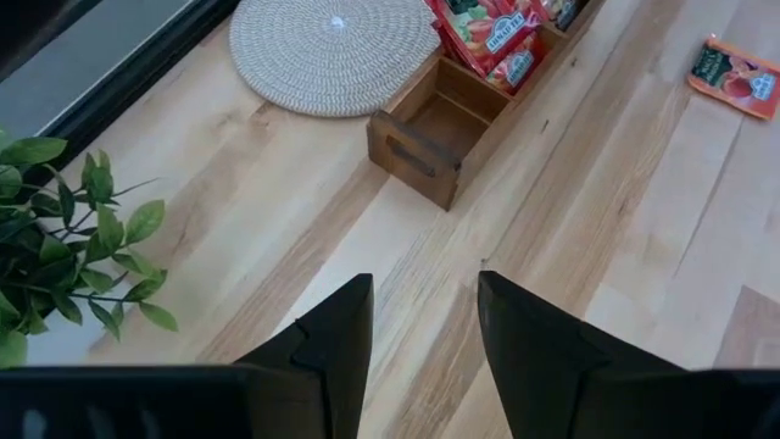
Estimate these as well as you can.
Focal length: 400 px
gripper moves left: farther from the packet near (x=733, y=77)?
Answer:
Yes.
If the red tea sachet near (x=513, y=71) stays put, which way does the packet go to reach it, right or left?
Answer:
Left.
